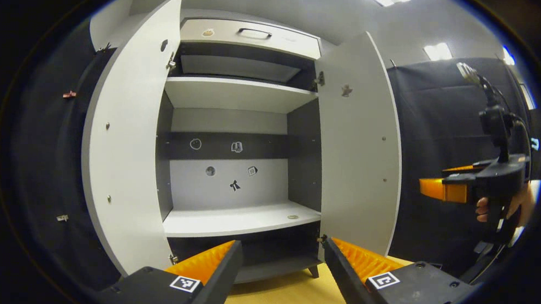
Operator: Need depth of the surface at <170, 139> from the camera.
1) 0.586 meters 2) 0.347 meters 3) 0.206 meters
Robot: 1
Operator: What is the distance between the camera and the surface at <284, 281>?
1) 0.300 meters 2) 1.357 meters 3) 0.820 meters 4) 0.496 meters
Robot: 4
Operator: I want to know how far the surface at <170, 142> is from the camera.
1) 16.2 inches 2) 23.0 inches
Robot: 2
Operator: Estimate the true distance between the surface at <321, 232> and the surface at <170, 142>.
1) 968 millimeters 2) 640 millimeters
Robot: 2
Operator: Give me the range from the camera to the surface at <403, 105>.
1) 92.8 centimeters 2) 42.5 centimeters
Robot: 1
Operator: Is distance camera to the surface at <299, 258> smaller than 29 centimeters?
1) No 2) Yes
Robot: 1
